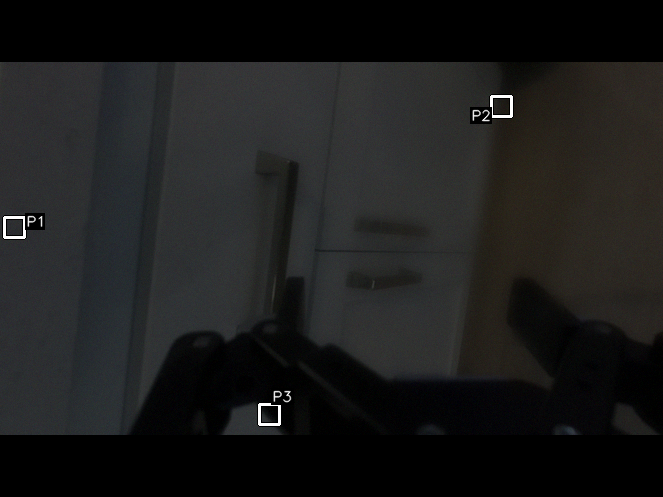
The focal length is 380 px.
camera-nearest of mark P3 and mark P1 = mark P3
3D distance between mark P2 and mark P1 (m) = 1.02
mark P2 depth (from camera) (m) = 0.94
